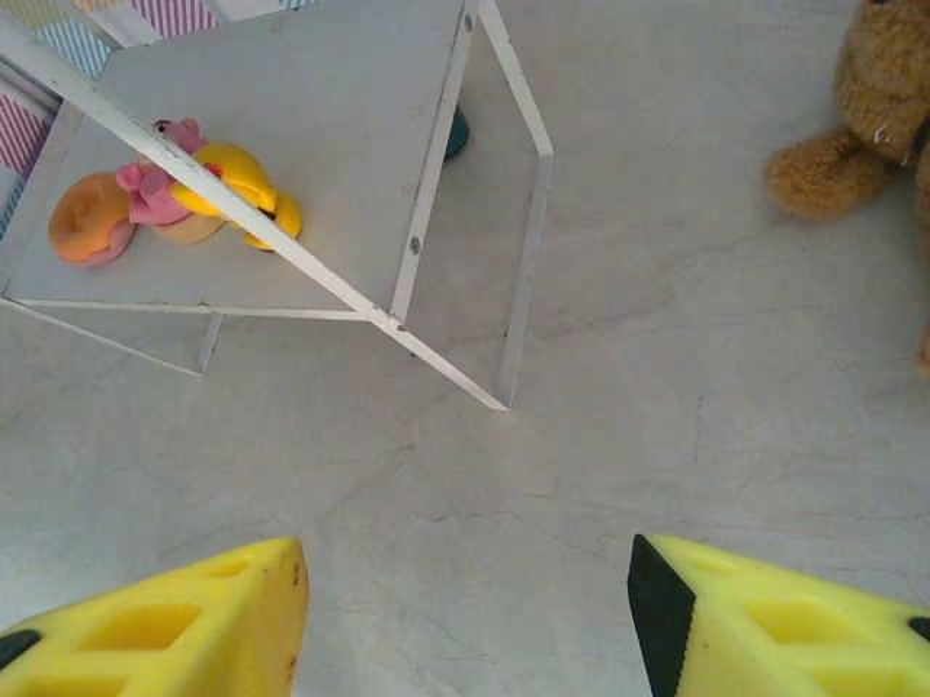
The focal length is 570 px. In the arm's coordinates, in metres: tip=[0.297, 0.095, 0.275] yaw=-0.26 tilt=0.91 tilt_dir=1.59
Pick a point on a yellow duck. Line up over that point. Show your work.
Yellow duck: at (234, 166)
Going straight down, the gripper lands at: (625, 583)
Offset right in the image ≈ -0.121 m
Offset up in the image ≈ 0.163 m
Image right, in the arm's axes = (cos(yaw), sin(yaw)) = (cos(-0.26), sin(-0.26)) = (0.966, -0.257)
Image up, in the arm's axes = (-sin(yaw), cos(yaw)) = (0.257, 0.966)
Move = offset right · image right + offset up · image up = -0.121 · (0.966, -0.257) + 0.163 · (0.257, 0.966) = (-0.075, 0.189) m
New position = tip + move = (0.297, 0.095) + (-0.075, 0.189) = (0.222, 0.284) m
Distance to move = √((-0.075)² + 0.189²) = 0.203 m
Lined up before moving (within 0.02 m)? 0.203 ≥ 0.02, so no
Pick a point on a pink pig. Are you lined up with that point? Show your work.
Pink pig: at (147, 182)
Going straight down, the gripper lands at: (625, 583)
Offset right in the image ≈ -0.190 m
Offset up in the image ≈ 0.185 m
Image right, in the arm's axes = (cos(yaw), sin(yaw)) = (cos(-0.26), sin(-0.26)) = (0.966, -0.257)
Image up, in the arm's axes = (-sin(yaw), cos(yaw)) = (0.257, 0.966)
Move = offset right · image right + offset up · image up = -0.190 · (0.966, -0.257) + 0.185 · (0.257, 0.966) = (-0.136, 0.228) m
New position = tip + move = (0.297, 0.095) + (-0.136, 0.228) = (0.161, 0.323) m
Distance to move = √((-0.136)² + 0.228²) = 0.265 m
Lined up (within 0.02 m)? 0.265 ≥ 0.02, so no
